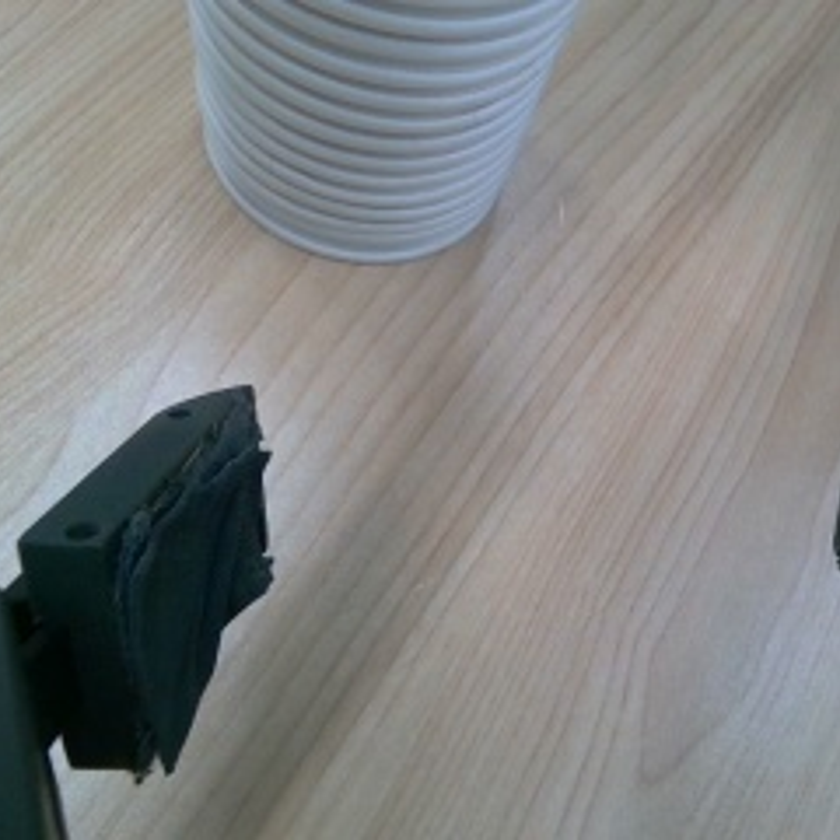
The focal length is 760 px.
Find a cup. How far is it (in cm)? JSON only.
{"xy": [369, 96], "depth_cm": 12.6}
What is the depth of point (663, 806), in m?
0.145
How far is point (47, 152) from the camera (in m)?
0.163
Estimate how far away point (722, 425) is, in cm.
17.9
